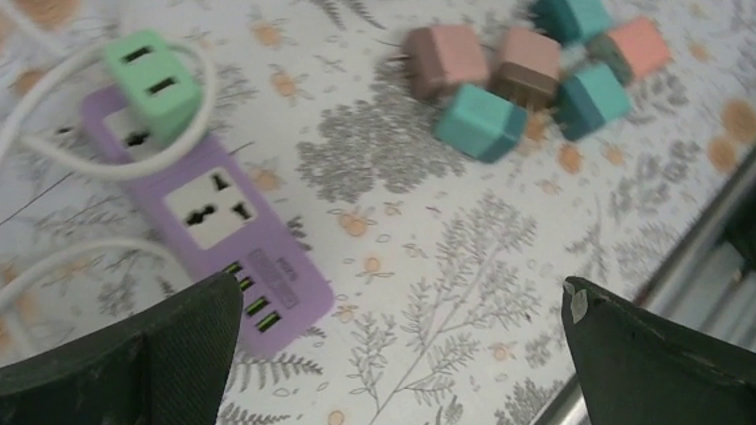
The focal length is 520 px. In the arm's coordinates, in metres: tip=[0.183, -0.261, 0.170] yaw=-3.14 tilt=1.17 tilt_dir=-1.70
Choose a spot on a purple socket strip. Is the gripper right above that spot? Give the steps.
Purple socket strip: pixel (220, 212)
Spot straight below the gripper: (321, 327)
Offset right in the picture ~ -0.058 m
Offset up in the picture ~ 0.053 m
Picture right, in the arm's axes = (cos(yaw), sin(yaw)) = (cos(-3.14), sin(-3.14)) = (-1.000, -0.002)
Picture up, in the arm's axes = (-sin(yaw), cos(yaw)) = (0.002, -1.000)
Move = offset right * picture right + offset up * picture up = -0.058 * (-1.000, -0.002) + 0.053 * (0.002, -1.000) = (0.058, -0.053) m
Target = tip + move = (0.183, -0.261) + (0.058, -0.053) = (0.241, -0.314) m
Distance to move = sqrt(0.058**2 + (-0.053)**2) = 0.079 m
Lined up (within 0.02 m)? 0.079 >= 0.02, so no
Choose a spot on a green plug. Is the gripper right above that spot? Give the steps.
Green plug: pixel (154, 81)
Spot straight below the gripper: (321, 327)
Offset right in the picture ~ -0.088 m
Offset up in the picture ~ 0.094 m
Picture right, in the arm's axes = (cos(yaw), sin(yaw)) = (cos(-3.14), sin(-3.14)) = (-1.000, -0.002)
Picture up, in the arm's axes = (-sin(yaw), cos(yaw)) = (0.002, -1.000)
Move = offset right * picture right + offset up * picture up = -0.088 * (-1.000, -0.002) + 0.094 * (0.002, -1.000) = (0.088, -0.094) m
Target = tip + move = (0.183, -0.261) + (0.088, -0.094) = (0.271, -0.355) m
Distance to move = sqrt(0.088**2 + (-0.094)**2) = 0.129 m
Lined up (within 0.02 m)? 0.129 >= 0.02, so no
